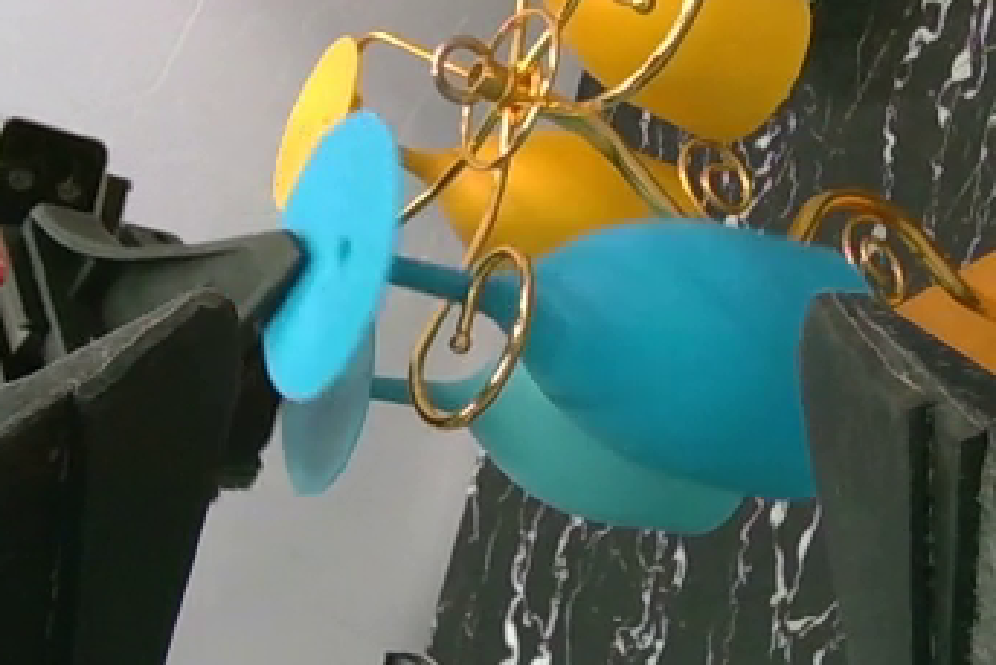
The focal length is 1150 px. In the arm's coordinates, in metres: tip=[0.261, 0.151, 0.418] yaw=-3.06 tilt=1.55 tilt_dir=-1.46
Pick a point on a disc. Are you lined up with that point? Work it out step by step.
Disc: pixel (341, 213)
Spot straight below the gripper: right of the picture
Error right in the picture ≈ -0.119 m
Error up in the picture ≈ 0.096 m
Picture right, in the arm's axes = (cos(yaw), sin(yaw)) = (cos(-3.06), sin(-3.06)) = (-0.997, -0.082)
Picture up, in the arm's axes = (-sin(yaw), cos(yaw)) = (0.082, -0.997)
Move = error right · picture right + error up · picture up = -0.119 · (-0.997, -0.082) + 0.096 · (0.082, -0.997) = (0.127, -0.086) m
New position = tip + move = (0.261, 0.151) + (0.127, -0.086) = (0.388, 0.065) m
Length of the move = √(0.127² + (-0.086)²) = 0.153 m
Lined up (within 0.02 m)? 0.153 ≥ 0.02, so no
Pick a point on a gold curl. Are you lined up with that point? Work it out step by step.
Gold curl: pixel (466, 309)
Spot straight below the gripper: right of the picture
Error right in the picture ≈ -0.115 m
Error up in the picture ≈ 0.079 m
Picture right, in the arm's axes = (cos(yaw), sin(yaw)) = (cos(-3.06), sin(-3.06)) = (-0.997, -0.082)
Picture up, in the arm's axes = (-sin(yaw), cos(yaw)) = (0.082, -0.997)
Move = error right · picture right + error up · picture up = -0.115 · (-0.997, -0.082) + 0.079 · (0.082, -0.997) = (0.121, -0.069) m
New position = tip + move = (0.261, 0.151) + (0.121, -0.069) = (0.382, 0.082) m
Length of the move = √(0.121² + (-0.069)²) = 0.139 m
Lined up (within 0.02 m)? 0.139 ≥ 0.02, so no
